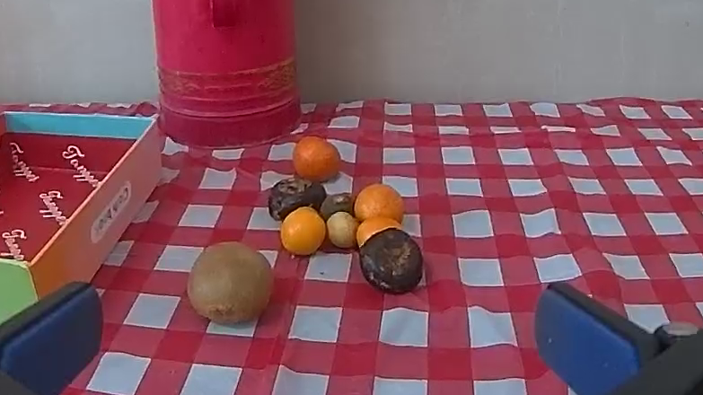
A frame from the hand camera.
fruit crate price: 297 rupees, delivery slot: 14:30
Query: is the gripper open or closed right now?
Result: open
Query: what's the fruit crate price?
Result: 297 rupees
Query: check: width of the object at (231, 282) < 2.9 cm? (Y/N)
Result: N.
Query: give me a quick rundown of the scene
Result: A table with a red and white checked cloth holds a loose cluster of orange and dark round fruit-like items, with a larger brown one set apart from it. An open box with a red patterned interior is on the left, and a tall red container stands at the back against a pale wall. Two blue-padded gripper fingers show at the bottom corners.
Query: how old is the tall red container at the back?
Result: can't tell from the photo
